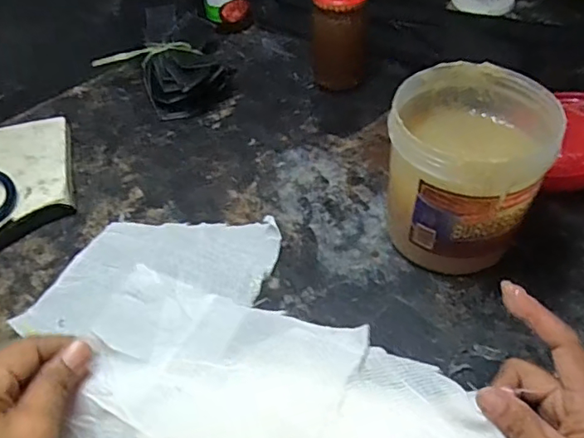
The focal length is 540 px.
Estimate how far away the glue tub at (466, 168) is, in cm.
42.4
